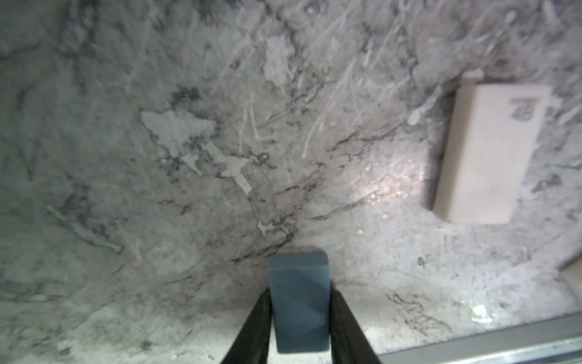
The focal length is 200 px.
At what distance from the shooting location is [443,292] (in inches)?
3.74

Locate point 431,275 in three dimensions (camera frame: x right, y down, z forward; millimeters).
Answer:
(61, 38, 92)

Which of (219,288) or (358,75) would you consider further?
(219,288)

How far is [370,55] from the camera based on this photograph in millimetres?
67

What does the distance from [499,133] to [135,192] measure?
0.430ft

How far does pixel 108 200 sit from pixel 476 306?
170mm

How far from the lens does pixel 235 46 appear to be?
66mm

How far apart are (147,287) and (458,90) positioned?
0.14 m

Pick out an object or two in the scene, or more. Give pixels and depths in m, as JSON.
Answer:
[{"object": "blue-grey eraser", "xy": [297, 277], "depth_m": 0.080}]

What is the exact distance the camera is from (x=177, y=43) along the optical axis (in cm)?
6.5

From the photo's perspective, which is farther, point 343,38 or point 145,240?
point 145,240

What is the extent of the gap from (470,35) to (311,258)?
0.09 meters

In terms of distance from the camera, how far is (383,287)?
0.308ft

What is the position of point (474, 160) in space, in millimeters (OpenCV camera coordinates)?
(59, -8, 68)

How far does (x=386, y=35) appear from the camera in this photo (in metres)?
0.07

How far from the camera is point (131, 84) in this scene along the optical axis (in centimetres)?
6.9

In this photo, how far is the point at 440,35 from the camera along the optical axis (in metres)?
0.07
